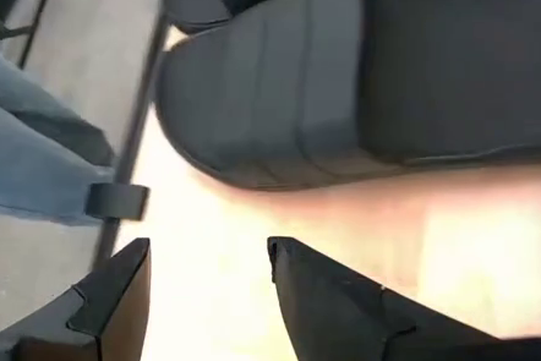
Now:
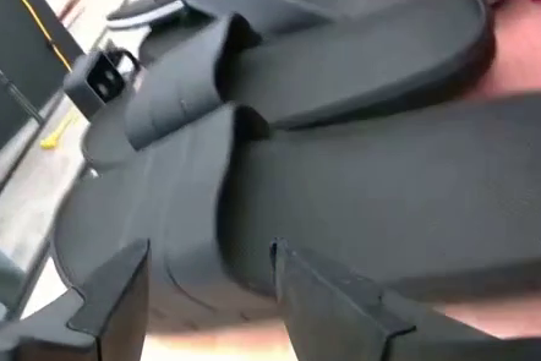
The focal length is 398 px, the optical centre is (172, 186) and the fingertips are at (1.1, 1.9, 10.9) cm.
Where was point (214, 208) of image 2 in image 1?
[349, 84]
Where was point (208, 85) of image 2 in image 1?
out of view
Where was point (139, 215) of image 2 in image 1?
[261, 88]
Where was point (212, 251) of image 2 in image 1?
[350, 128]
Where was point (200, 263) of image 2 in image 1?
[335, 140]
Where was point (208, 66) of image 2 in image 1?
out of view
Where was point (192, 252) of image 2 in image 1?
[328, 129]
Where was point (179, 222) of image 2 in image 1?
[309, 98]
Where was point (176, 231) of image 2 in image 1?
[310, 107]
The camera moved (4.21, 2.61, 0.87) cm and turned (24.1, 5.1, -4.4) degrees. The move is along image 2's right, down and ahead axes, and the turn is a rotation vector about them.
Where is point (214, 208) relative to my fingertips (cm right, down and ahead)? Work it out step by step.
In image 1: (349, 84)
Lens distortion: small
Corrected for the turn = (349, 84) rotated by (-24.1, -5.1, 4.4) degrees = (307, 267)
Parallax in x = 307 - 214 = 93 px
Pixels from centre = 307 - 172 = 135 px
Depth = (focal length × move right - pixels from centre × move ahead) / parallax = (398 × 4.21 - 135 × 0.87) / 93 = (1675.58 - 117.45) / 93 = 1558.13 / 93 = 16.8 cm
Right of the camera = (x - centre x) × depth / focal length = (214 - 172) × 16.8 / 398 = 1.8 cm
Down from the camera = (y - centre y) × depth / focal length = (208 - 186) × 16.8 / 398 = 0.9 cm
From the fingertips = (right, down, depth) - fingertips = (1.8, 0.9, 16.8) - (1.1, 1.9, 10.9) = (0.7, -1.0, 5.9) cm
Between the fingers? no
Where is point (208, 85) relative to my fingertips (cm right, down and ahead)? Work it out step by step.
In image 1: out of view, so can't triangulate
Estimated depth ≈ 23.3 cm
Right of the camera = (x - centre x) × depth / focal length = (208 - 172) × 23.3 / 398 = 2.1 cm
Down from the camera = (y - centre y) × depth / focal length = (85 - 186) × 23.3 / 398 = -5.9 cm
From the fingertips = (right, down, depth) - fingertips = (2.1, -5.9, 23.3) - (1.1, 1.9, 10.9) = (1.0, -7.8, 12.4) cm
Between the fingers? no
